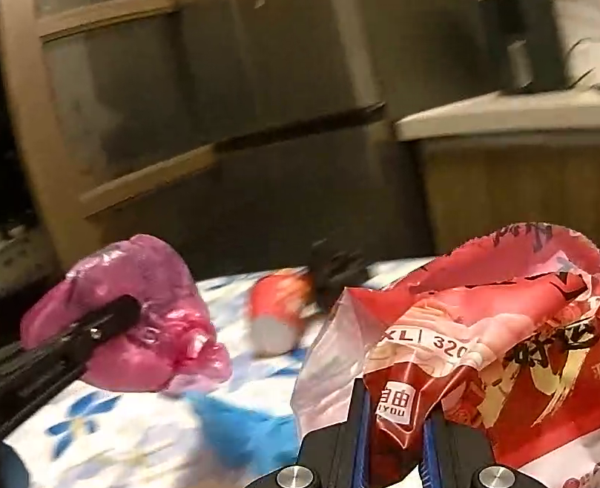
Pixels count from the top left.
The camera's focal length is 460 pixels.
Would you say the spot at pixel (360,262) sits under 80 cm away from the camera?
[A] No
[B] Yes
[B]
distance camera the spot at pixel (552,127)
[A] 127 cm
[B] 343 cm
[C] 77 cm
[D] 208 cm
[C]
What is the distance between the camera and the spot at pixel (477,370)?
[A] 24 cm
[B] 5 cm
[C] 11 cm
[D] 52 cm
[C]
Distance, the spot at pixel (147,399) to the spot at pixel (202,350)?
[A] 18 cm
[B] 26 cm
[B]
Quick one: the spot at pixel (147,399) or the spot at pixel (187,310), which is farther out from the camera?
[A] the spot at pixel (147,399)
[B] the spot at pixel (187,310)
[A]
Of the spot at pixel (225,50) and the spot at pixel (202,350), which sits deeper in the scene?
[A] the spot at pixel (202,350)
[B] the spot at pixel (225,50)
[B]
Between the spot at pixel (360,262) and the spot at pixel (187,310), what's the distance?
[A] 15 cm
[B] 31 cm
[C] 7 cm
[B]
